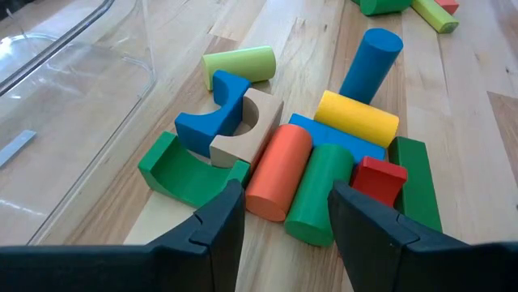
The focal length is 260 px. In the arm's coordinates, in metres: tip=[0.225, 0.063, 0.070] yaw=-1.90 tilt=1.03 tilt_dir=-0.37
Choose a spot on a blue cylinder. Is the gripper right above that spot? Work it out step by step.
Blue cylinder: pixel (370, 65)
Going straight down, the gripper lands at: (270, 245)
Gap right in the image ≈ 0.073 m
Gap up in the image ≈ 0.120 m
Image right, in the arm's axes = (cos(yaw), sin(yaw)) = (cos(-1.90), sin(-1.90)) = (-0.323, -0.946)
Image up, in the arm's axes = (-sin(yaw), cos(yaw)) = (0.946, -0.323)
Move = gap right * image right + gap up * image up = 0.073 * (-0.323, -0.946) + 0.120 * (0.946, -0.323) = (0.090, -0.108) m
Goal = tip + move = (0.225, 0.063) + (0.090, -0.108) = (0.315, -0.045) m
Distance to move = sqrt(0.090^2 + (-0.108)^2) = 0.141 m
Lined up (within 0.02 m)? 0.141 >= 0.02, so no
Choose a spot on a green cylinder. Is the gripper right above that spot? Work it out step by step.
Green cylinder: pixel (317, 193)
Going straight down, the gripper lands at: (270, 245)
Gap right in the image ≈ 0.025 m
Gap up in the image ≈ 0.021 m
Image right, in the arm's axes = (cos(yaw), sin(yaw)) = (cos(-1.90), sin(-1.90)) = (-0.323, -0.946)
Image up, in the arm's axes = (-sin(yaw), cos(yaw)) = (0.946, -0.323)
Move = gap right * image right + gap up * image up = 0.025 * (-0.323, -0.946) + 0.021 * (0.946, -0.323) = (0.012, -0.030) m
Goal = tip + move = (0.225, 0.063) + (0.012, -0.030) = (0.237, 0.033) m
Distance to move = sqrt(0.012^2 + (-0.030)^2) = 0.032 m
Lined up (within 0.02 m)? 0.032 >= 0.02, so no
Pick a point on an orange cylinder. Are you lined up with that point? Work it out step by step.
Orange cylinder: pixel (279, 171)
Going straight down, the gripper lands at: (270, 245)
Gap right in the image ≈ 0.003 m
Gap up in the image ≈ 0.034 m
Image right, in the arm's axes = (cos(yaw), sin(yaw)) = (cos(-1.90), sin(-1.90)) = (-0.323, -0.946)
Image up, in the arm's axes = (-sin(yaw), cos(yaw)) = (0.946, -0.323)
Move = gap right * image right + gap up * image up = 0.003 * (-0.323, -0.946) + 0.034 * (0.946, -0.323) = (0.031, -0.014) m
Goal = tip + move = (0.225, 0.063) + (0.031, -0.014) = (0.256, 0.049) m
Distance to move = sqrt(0.031^2 + (-0.014)^2) = 0.034 m
Lined up (within 0.02 m)? 0.034 >= 0.02, so no
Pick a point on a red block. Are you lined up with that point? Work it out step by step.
Red block: pixel (378, 180)
Going straight down, the gripper lands at: (270, 245)
Gap right in the image ≈ 0.067 m
Gap up in the image ≈ 0.035 m
Image right, in the arm's axes = (cos(yaw), sin(yaw)) = (cos(-1.90), sin(-1.90)) = (-0.323, -0.946)
Image up, in the arm's axes = (-sin(yaw), cos(yaw)) = (0.946, -0.323)
Move = gap right * image right + gap up * image up = 0.067 * (-0.323, -0.946) + 0.035 * (0.946, -0.323) = (0.011, -0.075) m
Goal = tip + move = (0.225, 0.063) + (0.011, -0.075) = (0.236, -0.012) m
Distance to move = sqrt(0.011^2 + (-0.075)^2) = 0.076 m
Lined up (within 0.02 m)? 0.076 >= 0.02, so no
